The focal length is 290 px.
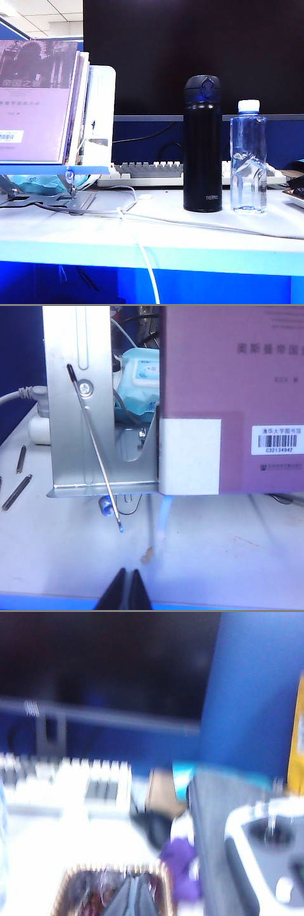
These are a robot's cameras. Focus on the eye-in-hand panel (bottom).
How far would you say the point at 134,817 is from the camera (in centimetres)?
50.9

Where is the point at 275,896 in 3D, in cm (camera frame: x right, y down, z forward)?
(10.9, 11.7, 25.2)

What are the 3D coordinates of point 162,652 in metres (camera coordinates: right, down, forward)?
(0.018, -0.190, 0.489)

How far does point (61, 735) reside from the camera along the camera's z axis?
0.644 metres

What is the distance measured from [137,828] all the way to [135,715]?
20.3cm

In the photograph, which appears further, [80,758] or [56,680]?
[80,758]

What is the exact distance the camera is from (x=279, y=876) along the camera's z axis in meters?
0.269

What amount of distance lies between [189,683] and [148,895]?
464 mm

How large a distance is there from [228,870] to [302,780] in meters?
0.352

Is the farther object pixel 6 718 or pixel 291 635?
pixel 6 718

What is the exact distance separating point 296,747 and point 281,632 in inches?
9.21

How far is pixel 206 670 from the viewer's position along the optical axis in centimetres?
49.9

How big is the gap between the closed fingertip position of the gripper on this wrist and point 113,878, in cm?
27.4

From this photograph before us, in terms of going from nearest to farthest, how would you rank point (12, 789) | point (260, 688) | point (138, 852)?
point (138, 852) → point (12, 789) → point (260, 688)

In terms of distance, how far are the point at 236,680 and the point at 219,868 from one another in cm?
41.9

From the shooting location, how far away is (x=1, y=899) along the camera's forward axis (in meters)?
0.329

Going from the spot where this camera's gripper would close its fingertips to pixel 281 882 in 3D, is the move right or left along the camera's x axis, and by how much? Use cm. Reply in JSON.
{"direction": "right", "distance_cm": 12.5}

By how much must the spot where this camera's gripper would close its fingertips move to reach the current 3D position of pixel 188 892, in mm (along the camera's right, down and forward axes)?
(48, 109, 231)

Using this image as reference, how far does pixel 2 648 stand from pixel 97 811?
318mm

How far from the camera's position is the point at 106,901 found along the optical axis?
323mm

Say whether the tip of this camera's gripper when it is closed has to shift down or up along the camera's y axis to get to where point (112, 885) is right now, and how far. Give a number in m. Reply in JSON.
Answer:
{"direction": "down", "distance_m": 0.106}

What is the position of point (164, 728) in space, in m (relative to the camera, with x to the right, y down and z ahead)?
(0.023, -0.067, 0.537)

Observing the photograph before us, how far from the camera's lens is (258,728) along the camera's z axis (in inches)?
25.31

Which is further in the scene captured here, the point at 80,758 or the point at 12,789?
the point at 80,758

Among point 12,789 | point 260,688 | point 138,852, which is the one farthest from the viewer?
point 260,688

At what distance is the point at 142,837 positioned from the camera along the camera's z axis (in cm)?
48.2

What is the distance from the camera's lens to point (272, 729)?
641mm
